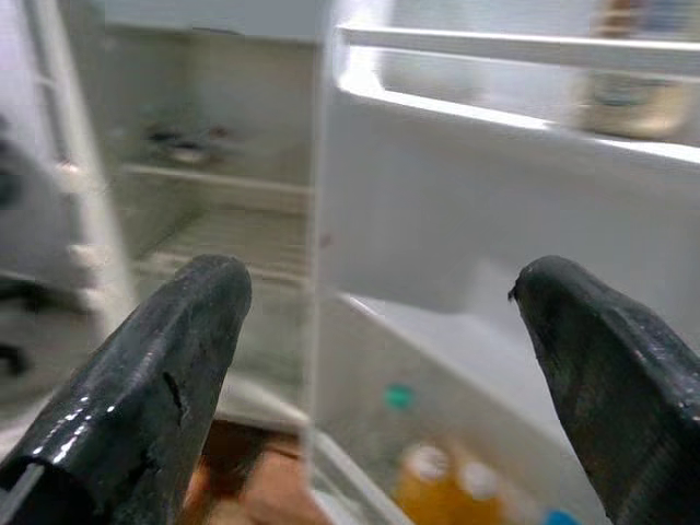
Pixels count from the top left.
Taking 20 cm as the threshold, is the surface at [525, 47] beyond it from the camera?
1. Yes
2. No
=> 1
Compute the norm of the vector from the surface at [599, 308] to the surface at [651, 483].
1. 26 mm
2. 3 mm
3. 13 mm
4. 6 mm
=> 1
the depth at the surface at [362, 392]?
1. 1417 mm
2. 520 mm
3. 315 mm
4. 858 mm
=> 2
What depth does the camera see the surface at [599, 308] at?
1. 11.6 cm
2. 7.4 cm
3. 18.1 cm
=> 2
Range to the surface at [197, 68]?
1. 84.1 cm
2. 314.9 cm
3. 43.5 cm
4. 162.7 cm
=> 1
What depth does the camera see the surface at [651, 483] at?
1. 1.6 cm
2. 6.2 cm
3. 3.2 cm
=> 2
